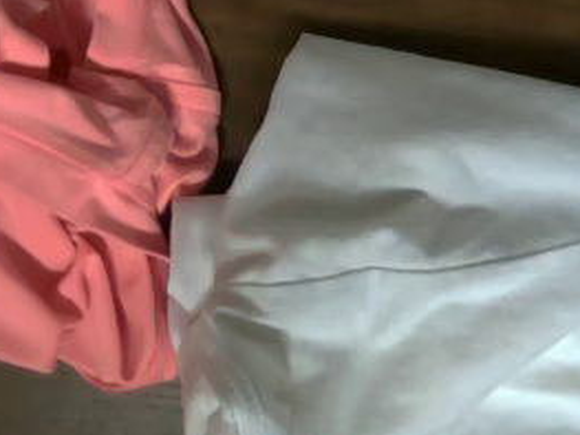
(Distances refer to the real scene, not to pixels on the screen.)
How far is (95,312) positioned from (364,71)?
0.12 m

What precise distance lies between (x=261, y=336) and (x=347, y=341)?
0.088 feet

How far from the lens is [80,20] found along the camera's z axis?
0.25 meters

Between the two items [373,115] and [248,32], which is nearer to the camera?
[373,115]

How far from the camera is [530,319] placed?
0.752 feet

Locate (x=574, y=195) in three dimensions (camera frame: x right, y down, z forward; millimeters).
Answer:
(93, -7, 232)

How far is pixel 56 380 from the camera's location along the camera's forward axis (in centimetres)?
28.3

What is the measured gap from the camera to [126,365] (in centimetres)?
25.8

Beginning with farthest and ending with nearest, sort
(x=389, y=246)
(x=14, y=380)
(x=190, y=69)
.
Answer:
(x=14, y=380) → (x=190, y=69) → (x=389, y=246)

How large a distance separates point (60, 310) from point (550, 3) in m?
0.21

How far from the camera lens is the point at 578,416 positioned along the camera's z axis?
0.26 meters

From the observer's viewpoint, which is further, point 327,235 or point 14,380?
point 14,380

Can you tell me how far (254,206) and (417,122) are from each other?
0.06m

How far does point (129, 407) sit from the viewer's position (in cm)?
28.5

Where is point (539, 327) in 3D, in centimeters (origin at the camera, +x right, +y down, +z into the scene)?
(7.9, 3.5, 23.0)

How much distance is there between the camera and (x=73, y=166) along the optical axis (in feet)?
0.72

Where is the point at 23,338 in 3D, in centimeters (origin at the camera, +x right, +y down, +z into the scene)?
(-9.0, 4.1, 24.5)

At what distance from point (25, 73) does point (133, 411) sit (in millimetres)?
138

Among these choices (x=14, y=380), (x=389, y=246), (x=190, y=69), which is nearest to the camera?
(x=389, y=246)

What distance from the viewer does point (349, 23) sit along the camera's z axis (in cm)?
25.7

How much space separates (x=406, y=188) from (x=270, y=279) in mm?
52

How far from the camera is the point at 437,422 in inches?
9.12

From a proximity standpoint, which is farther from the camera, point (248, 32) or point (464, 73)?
point (248, 32)
